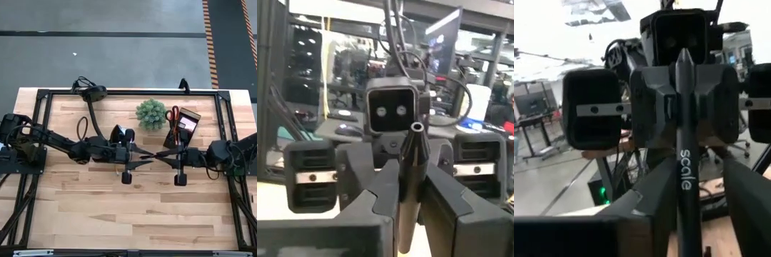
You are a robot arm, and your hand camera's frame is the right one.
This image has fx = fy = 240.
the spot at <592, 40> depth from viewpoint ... 4.787 metres
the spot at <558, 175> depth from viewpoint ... 4.026 metres
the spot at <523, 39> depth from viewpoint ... 4.690 metres
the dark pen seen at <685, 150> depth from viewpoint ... 0.110 metres
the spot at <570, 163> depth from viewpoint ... 4.565 metres
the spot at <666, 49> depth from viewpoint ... 0.215 metres
